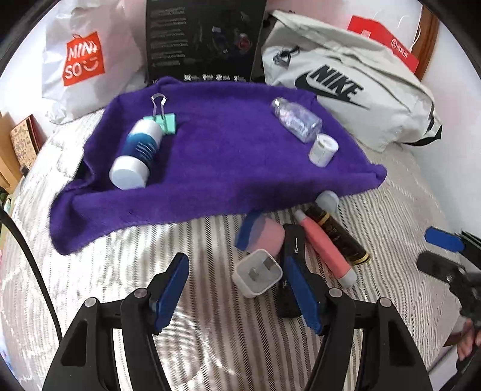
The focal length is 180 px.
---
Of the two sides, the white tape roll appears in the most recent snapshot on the right.
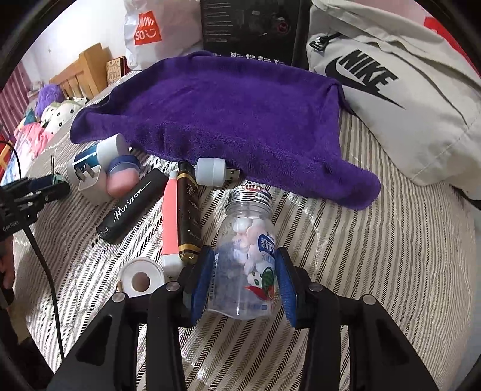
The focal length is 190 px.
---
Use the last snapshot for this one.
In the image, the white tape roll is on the left.
